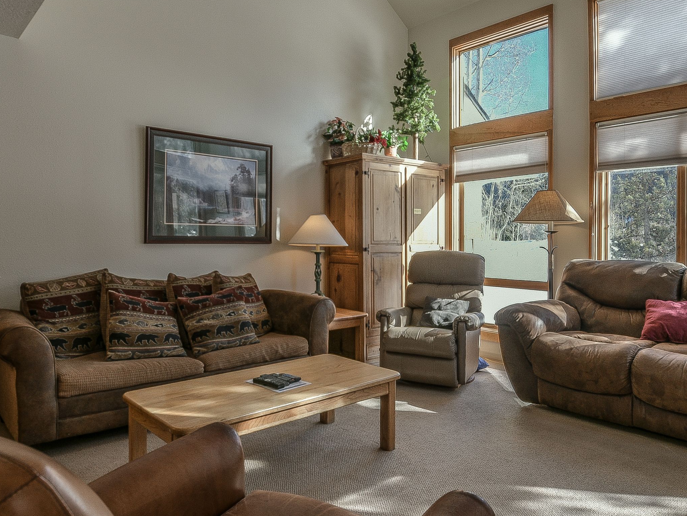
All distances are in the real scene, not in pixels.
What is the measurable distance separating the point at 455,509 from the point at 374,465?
173 cm

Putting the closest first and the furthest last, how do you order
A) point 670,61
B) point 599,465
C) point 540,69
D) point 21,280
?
point 599,465
point 21,280
point 670,61
point 540,69

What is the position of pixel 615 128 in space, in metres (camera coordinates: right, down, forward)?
(2.32, -1.11, 4.59)

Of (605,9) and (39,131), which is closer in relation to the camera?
(39,131)

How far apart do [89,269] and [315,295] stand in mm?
1611

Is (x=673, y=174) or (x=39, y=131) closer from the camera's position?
(x=39, y=131)

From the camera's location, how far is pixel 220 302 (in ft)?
12.4

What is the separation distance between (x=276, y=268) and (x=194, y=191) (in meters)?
1.02

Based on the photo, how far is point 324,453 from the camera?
9.35 ft

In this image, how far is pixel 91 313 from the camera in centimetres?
344

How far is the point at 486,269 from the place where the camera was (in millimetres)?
5495

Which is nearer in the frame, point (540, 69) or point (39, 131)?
point (39, 131)

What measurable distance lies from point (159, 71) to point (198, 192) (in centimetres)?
96

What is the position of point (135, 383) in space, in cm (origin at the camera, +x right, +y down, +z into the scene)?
(-119, 72, 306)

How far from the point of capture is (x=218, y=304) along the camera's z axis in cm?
376

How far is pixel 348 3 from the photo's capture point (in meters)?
5.43

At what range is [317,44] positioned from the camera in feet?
16.9

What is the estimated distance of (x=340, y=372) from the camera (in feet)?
9.61

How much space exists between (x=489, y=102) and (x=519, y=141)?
578mm

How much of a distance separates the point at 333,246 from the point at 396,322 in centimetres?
103

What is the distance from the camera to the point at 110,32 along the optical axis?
384 cm

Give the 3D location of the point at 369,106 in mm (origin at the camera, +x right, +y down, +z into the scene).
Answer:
(276, -1593, 5647)

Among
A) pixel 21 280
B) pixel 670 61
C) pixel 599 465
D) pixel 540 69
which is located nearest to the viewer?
pixel 599 465
